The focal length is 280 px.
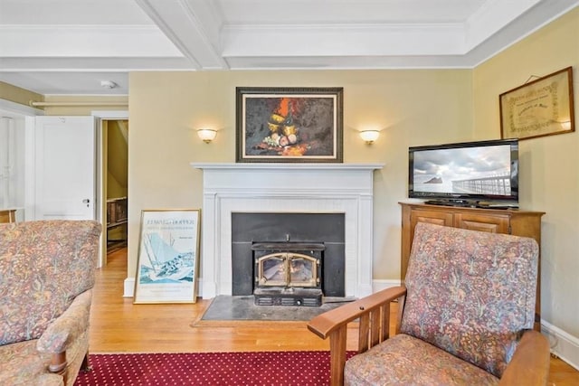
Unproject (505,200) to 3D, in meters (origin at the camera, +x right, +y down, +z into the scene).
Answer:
(1.75, 0.06, 2.24)

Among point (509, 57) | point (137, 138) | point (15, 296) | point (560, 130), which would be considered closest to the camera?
point (15, 296)

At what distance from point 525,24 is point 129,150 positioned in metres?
3.93

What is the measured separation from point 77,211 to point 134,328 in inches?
90.8

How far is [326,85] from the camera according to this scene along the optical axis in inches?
121

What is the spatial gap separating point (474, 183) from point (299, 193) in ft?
5.33

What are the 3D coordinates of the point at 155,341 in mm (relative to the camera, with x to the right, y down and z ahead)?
(-1105, 1220, 2271)

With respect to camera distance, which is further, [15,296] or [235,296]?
[235,296]

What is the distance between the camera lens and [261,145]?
3.09 metres

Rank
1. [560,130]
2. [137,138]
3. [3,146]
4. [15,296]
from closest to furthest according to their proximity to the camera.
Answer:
[15,296], [560,130], [137,138], [3,146]

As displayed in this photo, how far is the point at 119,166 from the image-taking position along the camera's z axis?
5.41m

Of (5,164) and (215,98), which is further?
(5,164)

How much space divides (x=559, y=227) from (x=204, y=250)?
3.17 meters

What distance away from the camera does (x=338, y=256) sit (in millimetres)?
3062

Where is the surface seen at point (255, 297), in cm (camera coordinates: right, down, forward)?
(-35, 109, 287)

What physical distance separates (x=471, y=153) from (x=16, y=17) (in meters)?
4.33

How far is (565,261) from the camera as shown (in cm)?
208

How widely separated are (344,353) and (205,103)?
2791 millimetres

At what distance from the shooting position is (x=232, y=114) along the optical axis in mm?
3102

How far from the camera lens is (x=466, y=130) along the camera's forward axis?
3051 millimetres

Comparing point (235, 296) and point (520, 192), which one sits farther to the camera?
point (235, 296)

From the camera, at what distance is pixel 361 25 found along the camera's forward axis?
2697 mm

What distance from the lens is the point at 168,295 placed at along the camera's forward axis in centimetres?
298
